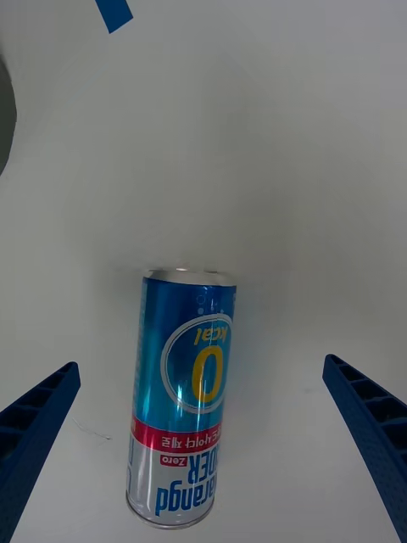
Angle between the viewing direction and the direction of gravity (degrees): 13
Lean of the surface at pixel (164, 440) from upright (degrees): 87
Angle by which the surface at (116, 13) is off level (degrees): 0
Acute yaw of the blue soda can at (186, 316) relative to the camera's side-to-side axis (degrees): 85
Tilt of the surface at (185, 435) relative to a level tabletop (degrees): 25
